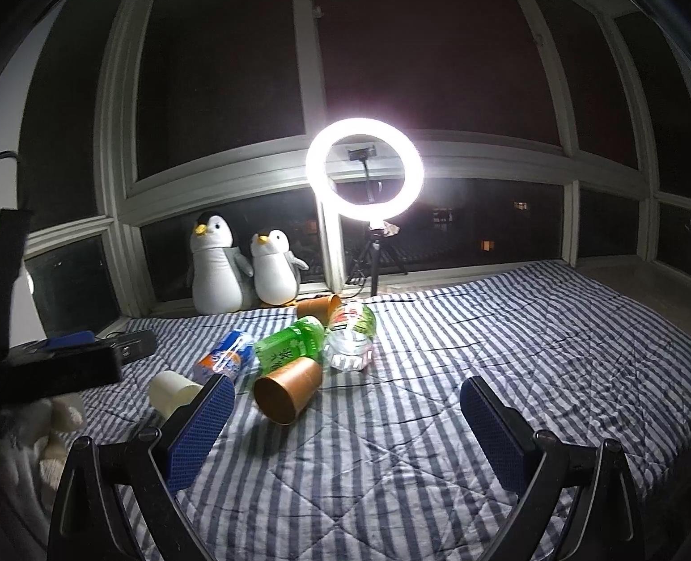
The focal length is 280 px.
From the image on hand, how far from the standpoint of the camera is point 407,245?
0.835 meters

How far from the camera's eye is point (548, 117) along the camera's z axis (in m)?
0.673

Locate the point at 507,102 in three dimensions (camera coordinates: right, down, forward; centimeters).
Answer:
(54.1, -61.2, 66.8)

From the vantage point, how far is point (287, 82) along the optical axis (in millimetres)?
646

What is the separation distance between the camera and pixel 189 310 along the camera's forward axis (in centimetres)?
79.3

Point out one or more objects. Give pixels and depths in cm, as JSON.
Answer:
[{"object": "brown cup", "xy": [289, 390], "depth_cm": 31.3}, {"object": "cream cup", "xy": [173, 390], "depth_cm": 29.1}]

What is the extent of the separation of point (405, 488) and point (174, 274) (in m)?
0.947

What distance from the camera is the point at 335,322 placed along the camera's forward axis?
0.436m

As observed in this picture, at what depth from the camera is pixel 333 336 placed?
414mm

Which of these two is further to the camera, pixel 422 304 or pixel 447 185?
pixel 447 185

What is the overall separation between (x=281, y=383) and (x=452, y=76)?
94.2 cm

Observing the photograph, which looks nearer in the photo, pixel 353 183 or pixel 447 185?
pixel 353 183

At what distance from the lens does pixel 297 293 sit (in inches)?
30.41

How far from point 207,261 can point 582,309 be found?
94.4cm

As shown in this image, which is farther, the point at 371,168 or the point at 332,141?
the point at 371,168

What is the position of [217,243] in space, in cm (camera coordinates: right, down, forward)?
(-34.7, -10.3, 68.7)

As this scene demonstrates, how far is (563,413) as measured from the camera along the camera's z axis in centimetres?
24.9

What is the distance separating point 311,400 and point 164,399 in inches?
8.44
